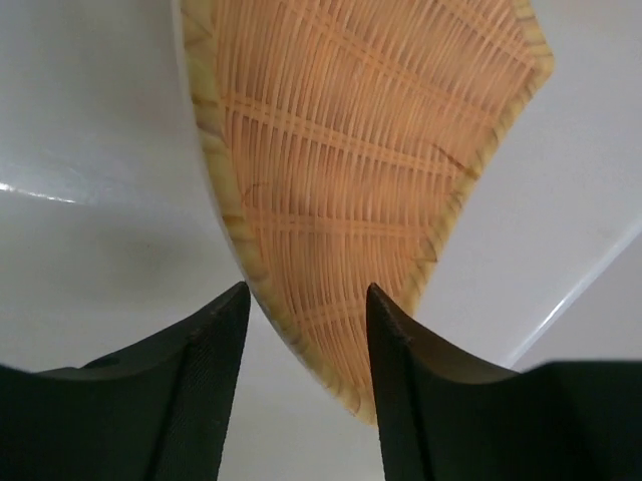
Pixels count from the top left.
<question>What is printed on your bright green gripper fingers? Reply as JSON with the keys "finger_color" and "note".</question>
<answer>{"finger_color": "black", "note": "The gripper fingers are black, not bright green, and no print is visible on them."}</answer>
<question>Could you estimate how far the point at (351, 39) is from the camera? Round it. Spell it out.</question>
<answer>seven inches</answer>
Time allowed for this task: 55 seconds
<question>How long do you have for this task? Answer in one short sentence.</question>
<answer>I have 55 seconds for this task.</answer>
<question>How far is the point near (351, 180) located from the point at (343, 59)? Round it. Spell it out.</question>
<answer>two inches</answer>
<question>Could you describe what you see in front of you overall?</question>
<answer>A woven, orange-tan item with a yellowish rim lies on a smooth, pale surface. My two dark gripper fingers reach in from the bottom of the view, on either side of its narrow end.</answer>
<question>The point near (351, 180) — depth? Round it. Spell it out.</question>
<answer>eight inches</answer>
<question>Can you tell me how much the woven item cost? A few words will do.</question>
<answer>Can't tell from a photo.</answer>
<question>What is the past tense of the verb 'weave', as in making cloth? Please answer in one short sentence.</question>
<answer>The past tense of 'weave' is 'wove'.</answer>
